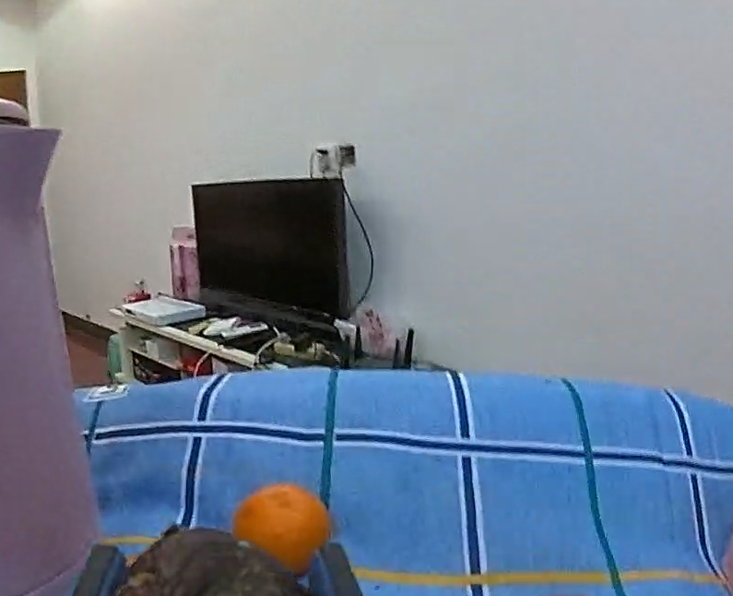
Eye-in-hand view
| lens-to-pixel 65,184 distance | 3.5 metres |
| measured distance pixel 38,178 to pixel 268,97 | 2.0 metres |
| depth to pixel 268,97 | 2.0 metres |
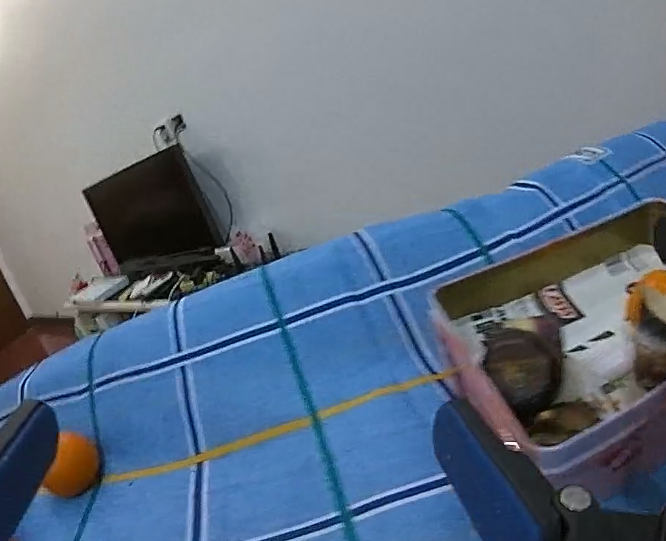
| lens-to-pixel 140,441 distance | 0.3 metres |
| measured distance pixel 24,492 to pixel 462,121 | 1.3 metres |
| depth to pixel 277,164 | 1.6 metres |
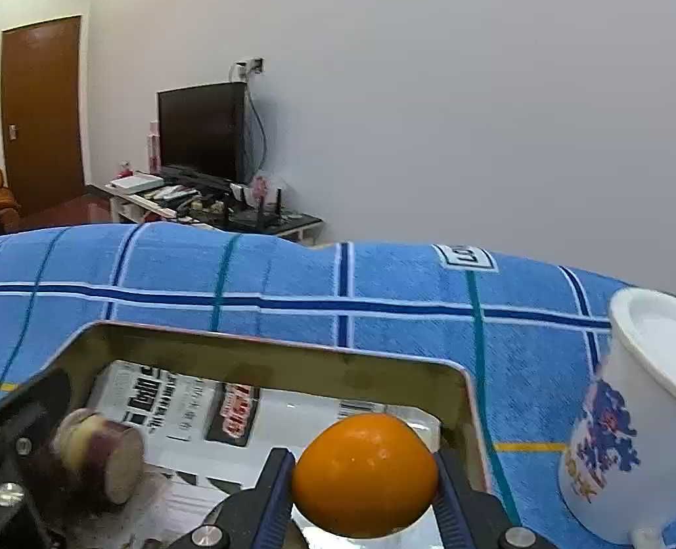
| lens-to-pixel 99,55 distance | 2.9 metres |
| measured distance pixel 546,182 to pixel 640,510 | 1.0 metres |
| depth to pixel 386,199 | 1.3 metres |
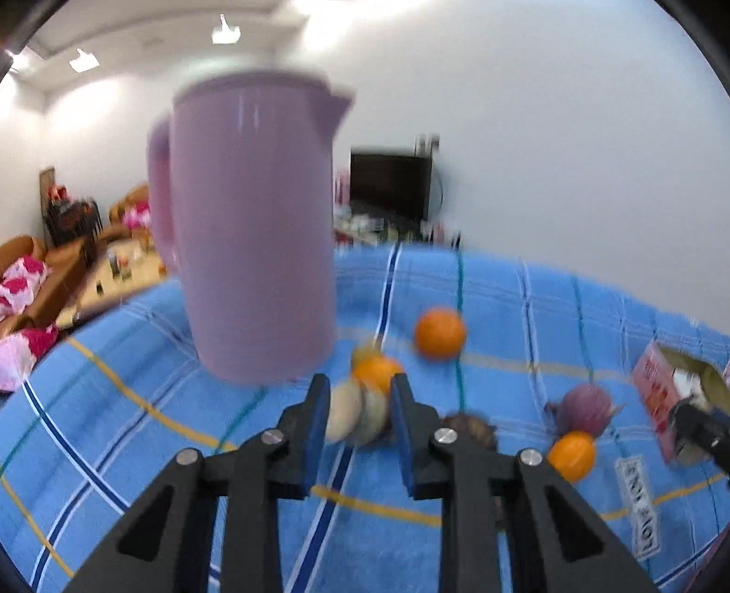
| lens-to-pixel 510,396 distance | 0.2 metres |
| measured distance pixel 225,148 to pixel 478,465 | 0.2 metres |
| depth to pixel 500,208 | 1.3 metres |
